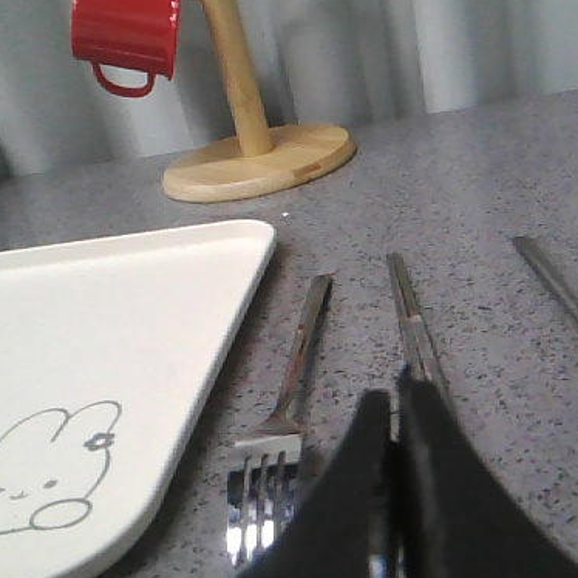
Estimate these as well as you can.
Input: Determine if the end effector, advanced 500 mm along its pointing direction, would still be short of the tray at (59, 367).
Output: no
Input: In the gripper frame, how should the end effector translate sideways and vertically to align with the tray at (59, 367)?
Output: left 154 mm, down 109 mm
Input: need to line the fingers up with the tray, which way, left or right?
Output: left
